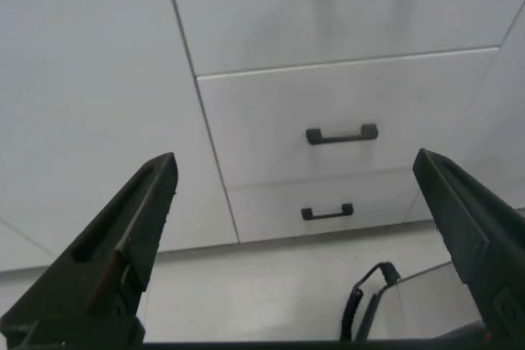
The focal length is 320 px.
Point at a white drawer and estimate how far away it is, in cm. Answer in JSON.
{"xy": [407, 94], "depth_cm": 45.2}
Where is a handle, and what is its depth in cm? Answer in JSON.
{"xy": [367, 134], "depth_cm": 48.9}
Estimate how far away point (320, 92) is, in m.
0.435
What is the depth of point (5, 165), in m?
0.472
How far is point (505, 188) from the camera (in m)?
0.672
